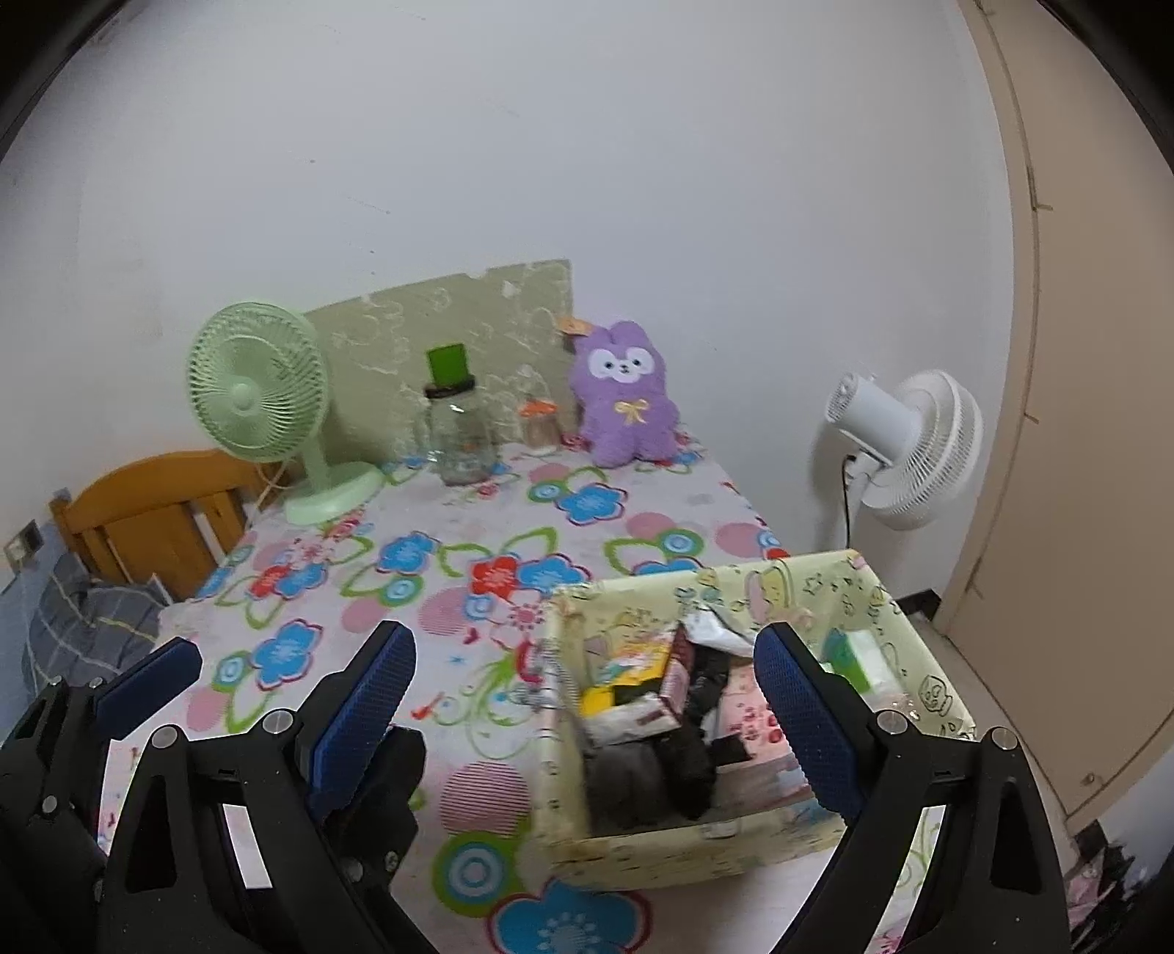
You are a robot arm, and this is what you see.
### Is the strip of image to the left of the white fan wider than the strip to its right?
yes

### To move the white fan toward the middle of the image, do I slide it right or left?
left

